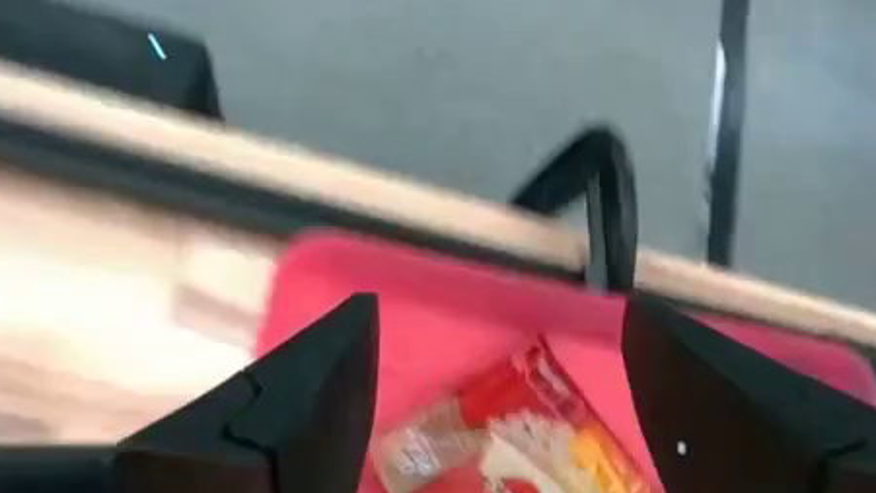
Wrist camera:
> Would a move to the left bring the gripper in line with the red-and-orange food packet located at (526, 482)? Reply YES or NO.
NO.
> The red-and-orange food packet located at (526, 482): how far in front of the fingers, along the direction the hand points?
~116 mm.
> My hand camera: how far up or down to the red-and-orange food packet located at (526, 482) from my aim?
Down by 147 mm.
